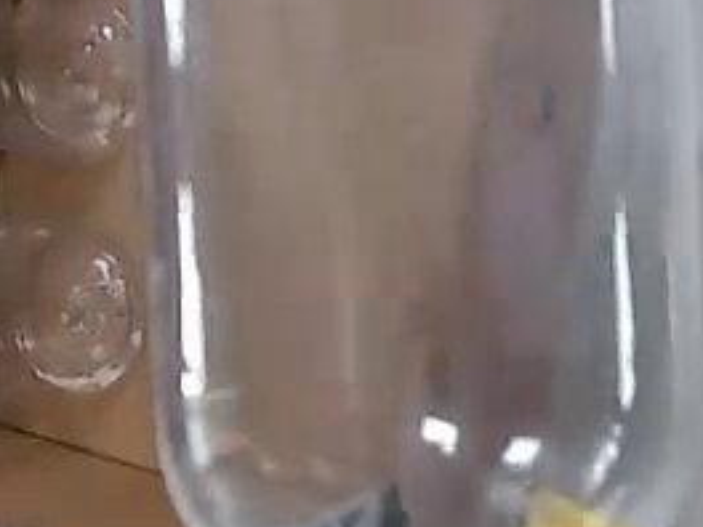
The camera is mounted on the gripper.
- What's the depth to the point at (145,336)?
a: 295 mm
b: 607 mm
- a: 295 mm
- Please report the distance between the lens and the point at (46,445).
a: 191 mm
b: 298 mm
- b: 298 mm
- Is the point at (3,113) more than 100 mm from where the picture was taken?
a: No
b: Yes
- b: Yes
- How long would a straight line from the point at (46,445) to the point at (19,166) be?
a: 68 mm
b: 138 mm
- a: 68 mm
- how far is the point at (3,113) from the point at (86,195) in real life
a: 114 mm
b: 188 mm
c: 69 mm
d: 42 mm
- d: 42 mm
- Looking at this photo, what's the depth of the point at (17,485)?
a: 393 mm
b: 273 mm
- b: 273 mm
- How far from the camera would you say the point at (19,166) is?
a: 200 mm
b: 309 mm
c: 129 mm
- b: 309 mm
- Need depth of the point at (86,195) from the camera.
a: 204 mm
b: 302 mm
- b: 302 mm
